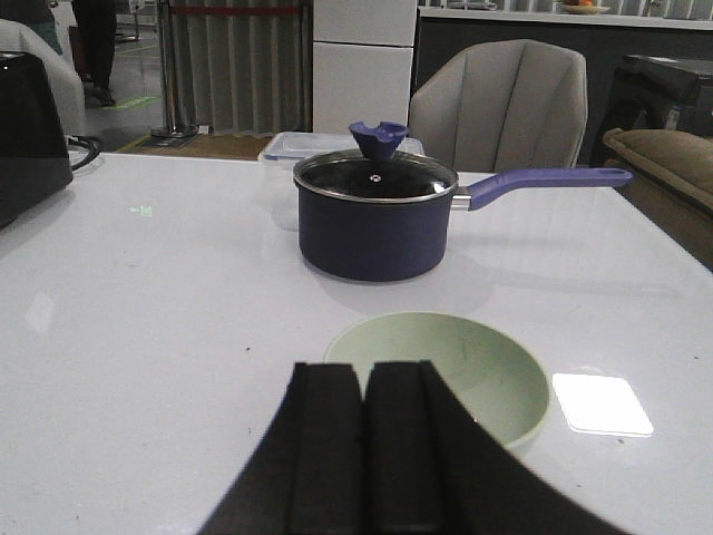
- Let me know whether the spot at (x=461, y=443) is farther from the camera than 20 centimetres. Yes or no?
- No
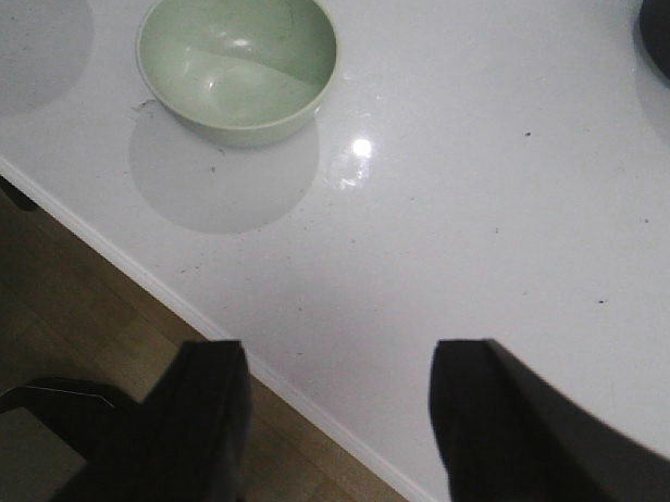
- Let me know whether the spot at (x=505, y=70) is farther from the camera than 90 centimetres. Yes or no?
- No
